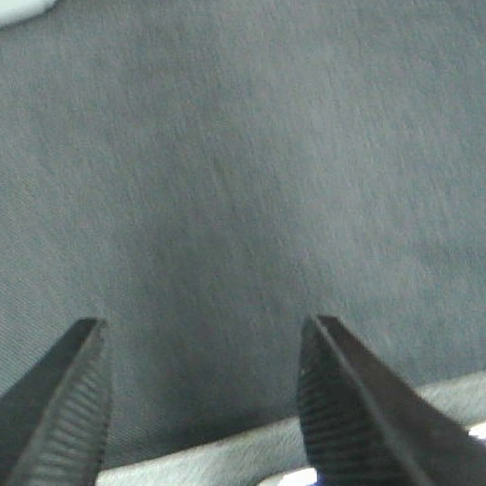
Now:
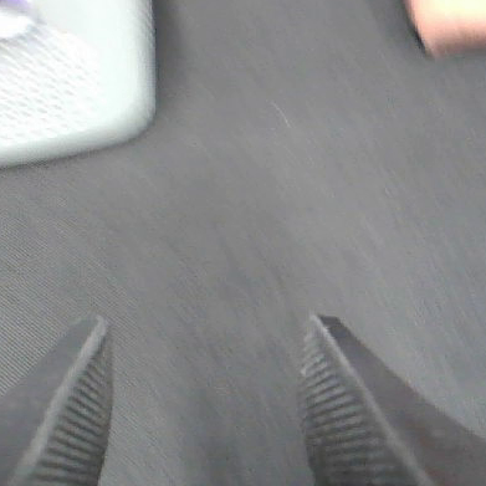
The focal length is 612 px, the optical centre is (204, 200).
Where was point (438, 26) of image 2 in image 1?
out of view
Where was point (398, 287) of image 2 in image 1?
[335, 173]
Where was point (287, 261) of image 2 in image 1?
[227, 149]
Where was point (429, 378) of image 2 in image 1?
[359, 261]
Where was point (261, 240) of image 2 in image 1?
[200, 127]
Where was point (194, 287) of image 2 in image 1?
[132, 181]
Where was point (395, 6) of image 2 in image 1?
out of view
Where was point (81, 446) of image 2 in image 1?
on the gripper
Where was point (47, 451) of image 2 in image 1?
on the gripper
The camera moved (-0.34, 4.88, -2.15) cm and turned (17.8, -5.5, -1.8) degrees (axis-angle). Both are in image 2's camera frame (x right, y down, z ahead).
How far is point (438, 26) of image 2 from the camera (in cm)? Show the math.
Same point in image 1: out of view, so can't triangulate
Depth by eye ≈ 48.6 cm
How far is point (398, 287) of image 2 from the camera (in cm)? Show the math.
Same point in image 1: (335, 173)
Lens distortion: small
With the camera's turn undone = (335, 173) rotated by (-17.8, 5.5, 1.8) degrees = (402, 375)
Parallax in y = 375 - 287 = 88 px
Pixels from centre = 375 - 200 = 175 px
Depth = (focal length · move down - pixels from centre · move ahead) / parallax = (612 · 4.88 - 175 · (-2.15)) / 88 = (2986.56 - (-376.25)) / 88 = 3362.81 / 88 = 38.2 cm
